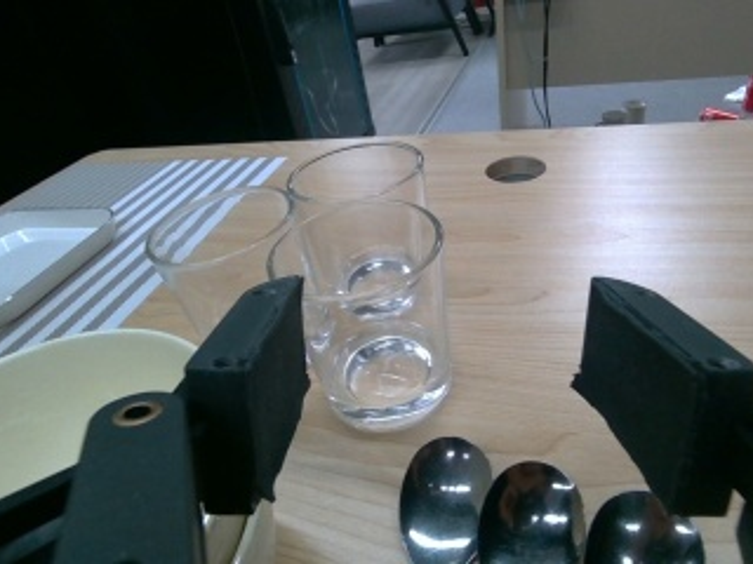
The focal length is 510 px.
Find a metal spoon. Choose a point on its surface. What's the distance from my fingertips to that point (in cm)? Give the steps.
Where the fingertips would meet: at (443, 321), depth ≈ 11.2 cm
Metal spoon: at (645, 534), depth ≈ 15.9 cm
Ahead = object depth − fingertip depth = 15.9 − 11.2 = 4.7 cm
Right of the fingertips ≈ 6.8 cm
Down from the fingertips ≈ 7.1 cm
Straight-line distance = √(ahead² + right² + down²) = √(4.7² + 6.8² + 7.1²) = 10.9 cm
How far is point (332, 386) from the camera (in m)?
0.224
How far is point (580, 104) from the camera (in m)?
2.192
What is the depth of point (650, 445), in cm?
8.1
